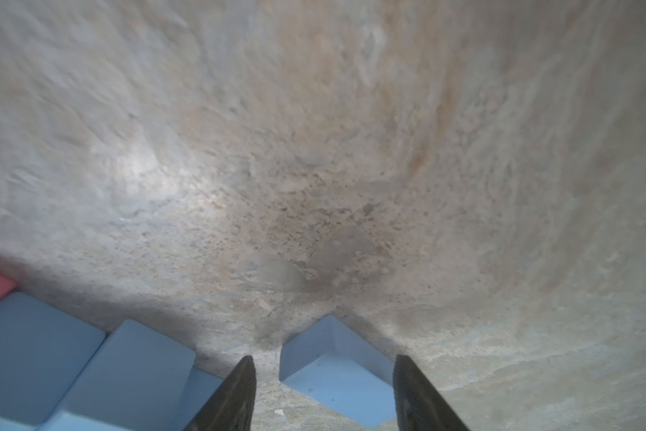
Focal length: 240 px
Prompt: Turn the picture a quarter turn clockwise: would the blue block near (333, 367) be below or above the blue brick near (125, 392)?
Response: below

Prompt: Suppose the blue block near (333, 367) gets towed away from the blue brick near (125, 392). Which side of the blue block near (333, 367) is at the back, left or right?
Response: left

